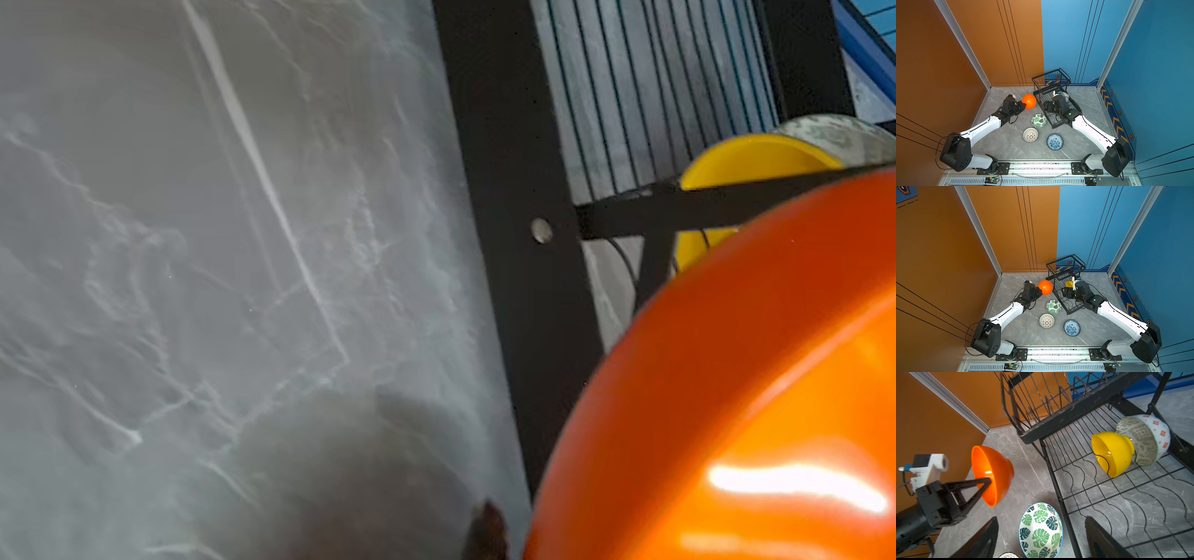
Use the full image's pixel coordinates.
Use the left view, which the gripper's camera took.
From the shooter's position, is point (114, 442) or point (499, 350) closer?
point (114, 442)

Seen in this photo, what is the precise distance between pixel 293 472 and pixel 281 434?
1.2 centimetres

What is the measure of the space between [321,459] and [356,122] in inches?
4.35

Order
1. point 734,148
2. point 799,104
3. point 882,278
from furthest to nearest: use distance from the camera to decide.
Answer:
1. point 799,104
2. point 734,148
3. point 882,278

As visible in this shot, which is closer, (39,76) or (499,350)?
(39,76)

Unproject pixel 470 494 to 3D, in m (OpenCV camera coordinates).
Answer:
(0.011, 0.074, 0.309)

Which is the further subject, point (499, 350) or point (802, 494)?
point (499, 350)

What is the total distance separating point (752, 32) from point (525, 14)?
0.294 metres

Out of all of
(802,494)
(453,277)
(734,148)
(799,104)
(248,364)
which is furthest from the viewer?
(799,104)

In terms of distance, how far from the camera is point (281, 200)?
26.3 cm

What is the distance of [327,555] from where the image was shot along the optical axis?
271 mm

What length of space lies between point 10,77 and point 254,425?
119 mm

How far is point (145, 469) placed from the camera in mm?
236

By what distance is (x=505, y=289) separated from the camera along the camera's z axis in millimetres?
283

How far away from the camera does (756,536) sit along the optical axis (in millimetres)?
126

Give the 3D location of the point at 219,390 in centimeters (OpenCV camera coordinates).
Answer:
(-6.8, 2.9, 24.9)

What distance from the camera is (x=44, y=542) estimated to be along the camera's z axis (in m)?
0.221

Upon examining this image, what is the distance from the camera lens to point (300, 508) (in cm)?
26.5

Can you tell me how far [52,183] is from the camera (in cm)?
22.1

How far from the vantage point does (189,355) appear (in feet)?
0.798

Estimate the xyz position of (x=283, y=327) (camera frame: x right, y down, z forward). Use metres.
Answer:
(-0.053, 0.012, 0.262)

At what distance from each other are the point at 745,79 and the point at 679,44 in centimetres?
7.8

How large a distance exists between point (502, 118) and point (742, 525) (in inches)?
6.63
